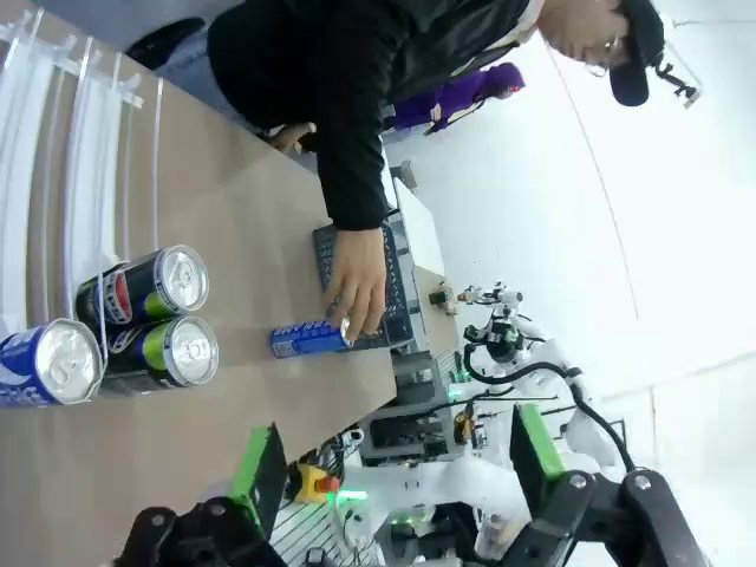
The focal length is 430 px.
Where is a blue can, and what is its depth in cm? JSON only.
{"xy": [308, 338], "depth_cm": 65.7}
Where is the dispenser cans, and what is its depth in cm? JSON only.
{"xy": [132, 292], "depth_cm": 30.8}
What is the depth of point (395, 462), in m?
2.710
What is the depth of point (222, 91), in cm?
74.8
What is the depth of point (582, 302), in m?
3.807
